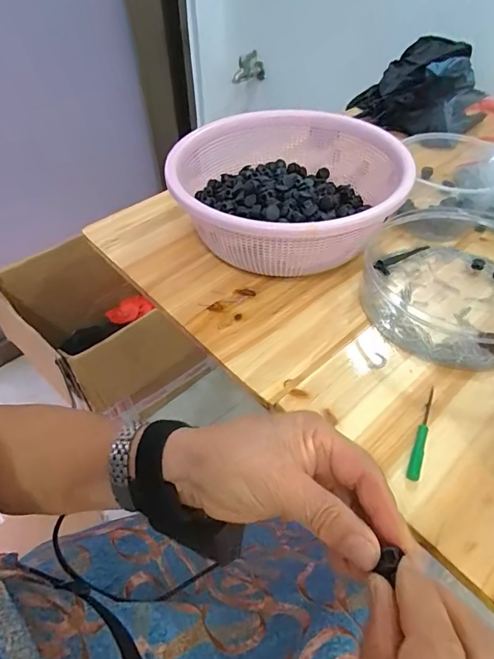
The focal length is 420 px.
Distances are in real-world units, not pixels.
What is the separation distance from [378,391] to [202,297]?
0.220m

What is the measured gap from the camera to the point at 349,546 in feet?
0.678

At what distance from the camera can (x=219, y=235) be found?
18.13 inches

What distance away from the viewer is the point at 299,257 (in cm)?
44.9

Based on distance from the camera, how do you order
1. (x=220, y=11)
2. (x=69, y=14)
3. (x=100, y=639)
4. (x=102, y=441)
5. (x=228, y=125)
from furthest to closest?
(x=220, y=11), (x=69, y=14), (x=228, y=125), (x=100, y=639), (x=102, y=441)

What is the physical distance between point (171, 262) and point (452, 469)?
14.94 inches

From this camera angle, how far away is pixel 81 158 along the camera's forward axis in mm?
1083

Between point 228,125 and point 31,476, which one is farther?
point 228,125

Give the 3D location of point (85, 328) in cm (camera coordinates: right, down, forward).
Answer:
(-52.6, -0.4, 137.9)

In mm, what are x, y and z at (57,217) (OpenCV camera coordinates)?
(-551, -325, 1229)

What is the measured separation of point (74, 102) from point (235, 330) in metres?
0.747

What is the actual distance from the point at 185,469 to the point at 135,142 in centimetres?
106.0

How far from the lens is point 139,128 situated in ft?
3.526

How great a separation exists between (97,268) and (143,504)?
1162 millimetres

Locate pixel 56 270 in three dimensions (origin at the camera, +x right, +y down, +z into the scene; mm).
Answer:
(-555, -172, 1235)

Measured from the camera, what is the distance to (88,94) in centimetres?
89.3

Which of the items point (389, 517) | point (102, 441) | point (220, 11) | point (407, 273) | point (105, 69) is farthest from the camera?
point (220, 11)

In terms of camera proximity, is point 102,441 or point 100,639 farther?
point 100,639

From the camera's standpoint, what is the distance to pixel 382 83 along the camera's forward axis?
2.581ft

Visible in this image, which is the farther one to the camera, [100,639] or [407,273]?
[407,273]

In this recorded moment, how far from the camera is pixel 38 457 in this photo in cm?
29.9

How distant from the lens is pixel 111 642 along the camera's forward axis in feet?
1.088

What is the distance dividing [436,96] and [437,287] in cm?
40.3
